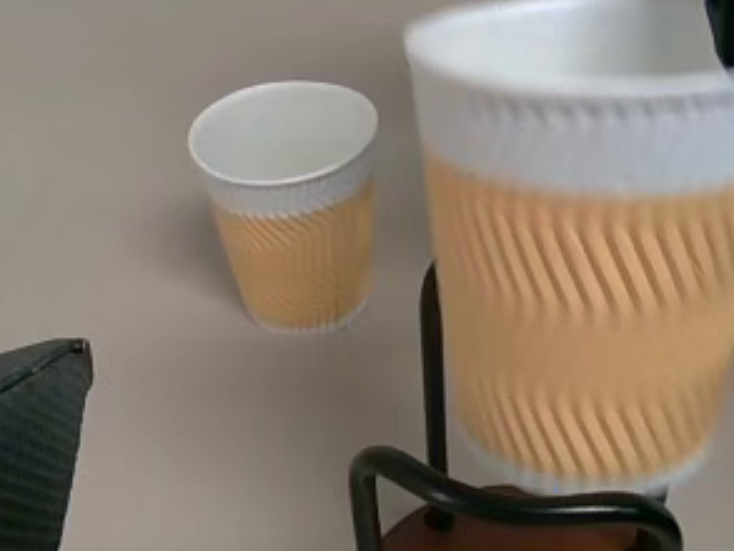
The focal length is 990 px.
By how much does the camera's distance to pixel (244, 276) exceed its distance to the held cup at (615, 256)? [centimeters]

~20.5 centimetres.

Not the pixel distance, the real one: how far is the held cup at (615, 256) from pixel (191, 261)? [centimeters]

~28.2 centimetres.

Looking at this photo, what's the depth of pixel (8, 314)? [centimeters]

~41.5 centimetres.

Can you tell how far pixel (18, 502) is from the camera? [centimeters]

~8.0 centimetres.

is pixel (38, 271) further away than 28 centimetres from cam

Yes.

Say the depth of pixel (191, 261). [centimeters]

~43.3 centimetres.

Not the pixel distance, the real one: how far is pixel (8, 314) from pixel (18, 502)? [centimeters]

~35.7 centimetres.

